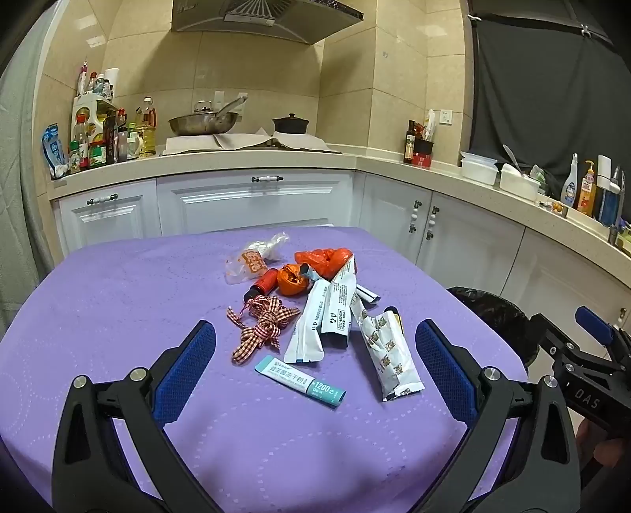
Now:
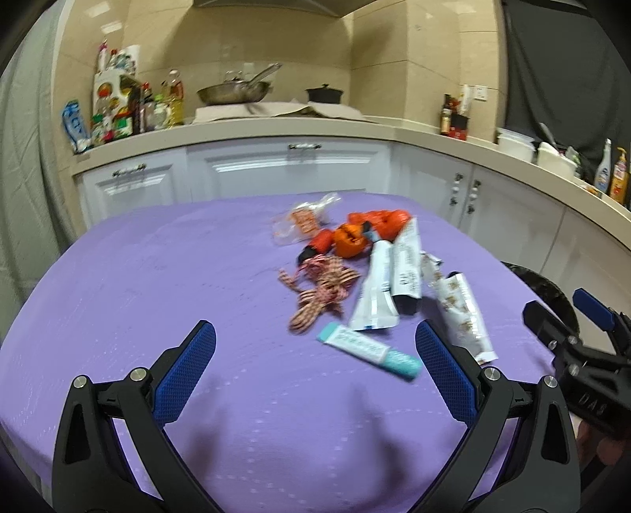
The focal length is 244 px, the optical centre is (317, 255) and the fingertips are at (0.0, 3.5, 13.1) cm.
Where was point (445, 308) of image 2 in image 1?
[369, 345]
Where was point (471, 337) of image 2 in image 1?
[389, 372]
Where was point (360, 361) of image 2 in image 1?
[290, 389]
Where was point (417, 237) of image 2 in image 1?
[352, 276]
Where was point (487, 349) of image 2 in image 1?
[412, 381]
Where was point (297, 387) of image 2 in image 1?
[235, 409]
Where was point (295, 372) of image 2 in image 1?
[234, 397]
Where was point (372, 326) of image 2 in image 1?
[303, 360]
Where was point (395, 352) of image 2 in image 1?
[319, 383]
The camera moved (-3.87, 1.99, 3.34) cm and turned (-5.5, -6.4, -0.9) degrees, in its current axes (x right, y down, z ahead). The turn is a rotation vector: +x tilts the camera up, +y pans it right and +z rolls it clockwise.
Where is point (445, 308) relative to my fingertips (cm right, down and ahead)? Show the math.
In image 1: (369, 345)
Lens distortion: too large to triangulate
Depth ≈ 18.9 cm
Right of the camera ≈ 11.2 cm
Down from the camera ≈ 4.7 cm
Offset = (right, down, depth) - fingertips = (11.2, 4.7, 18.9) - (0.0, 3.5, 13.1) = (11.2, 1.2, 5.8) cm
Would the fingertips close on that exact spot? no
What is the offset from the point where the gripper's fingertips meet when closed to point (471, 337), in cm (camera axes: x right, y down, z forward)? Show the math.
In image 1: (389, 372)
Lens distortion: too large to triangulate
Depth ≈ 15.8 cm
Right of the camera ≈ 12.2 cm
Down from the camera ≈ 6.6 cm
Offset = (right, down, depth) - fingertips = (12.2, 6.6, 15.8) - (0.0, 3.5, 13.1) = (12.2, 3.1, 2.7) cm
Would the fingertips close on that exact spot? no
